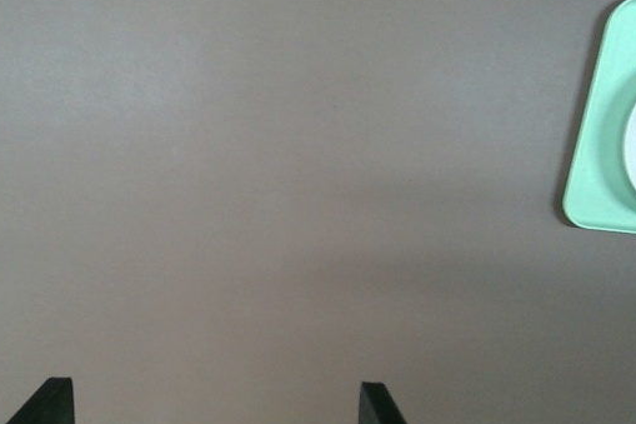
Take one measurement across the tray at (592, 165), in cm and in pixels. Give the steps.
Actual span: about 22.7 cm
Edge pixels: (602, 36), (602, 229)
Apparent span = 229 - 36 = 193 px
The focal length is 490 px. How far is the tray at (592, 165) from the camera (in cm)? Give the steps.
Depth = focal length * actual span / apparent span = 490 * 22.7 / 193 = 57.6 cm
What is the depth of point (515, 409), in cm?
64.2
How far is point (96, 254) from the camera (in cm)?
62.4
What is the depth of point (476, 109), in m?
0.58
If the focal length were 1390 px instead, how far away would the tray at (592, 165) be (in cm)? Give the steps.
Depth = focal length * actual span / apparent span = 1390 * 22.7 / 193 = 163.5 cm
